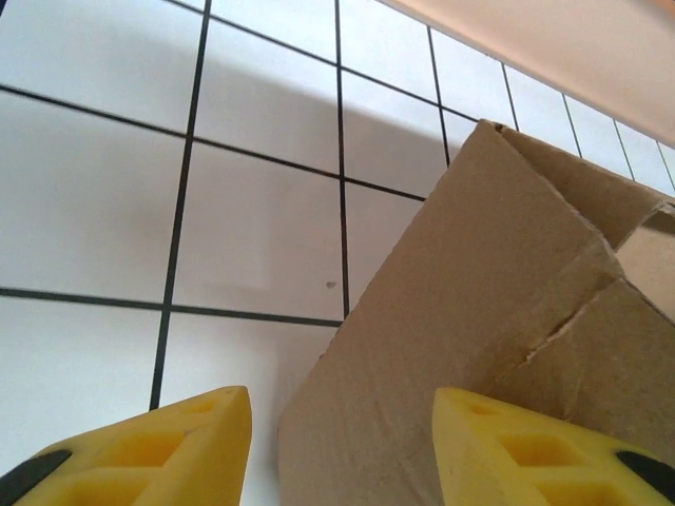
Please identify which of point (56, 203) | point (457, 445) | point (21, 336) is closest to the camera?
point (457, 445)

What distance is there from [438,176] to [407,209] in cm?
5.0

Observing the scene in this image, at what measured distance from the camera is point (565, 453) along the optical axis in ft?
0.221

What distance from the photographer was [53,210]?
193 millimetres

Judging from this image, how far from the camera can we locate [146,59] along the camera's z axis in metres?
0.243

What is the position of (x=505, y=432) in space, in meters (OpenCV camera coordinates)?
(0.029, 0.030, 0.070)

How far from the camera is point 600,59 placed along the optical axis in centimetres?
48.9

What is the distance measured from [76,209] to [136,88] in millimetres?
82

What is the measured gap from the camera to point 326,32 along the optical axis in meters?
0.326

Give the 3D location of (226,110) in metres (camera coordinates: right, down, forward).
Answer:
(-0.068, -0.090, 0.257)

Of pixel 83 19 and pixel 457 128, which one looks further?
pixel 457 128

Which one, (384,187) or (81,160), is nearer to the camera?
(81,160)

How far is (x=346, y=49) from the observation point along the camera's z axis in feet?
1.084

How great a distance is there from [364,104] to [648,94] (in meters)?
0.458

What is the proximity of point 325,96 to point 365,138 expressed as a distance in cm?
4.2

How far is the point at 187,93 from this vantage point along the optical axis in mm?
248

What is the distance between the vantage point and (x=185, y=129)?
0.239 m
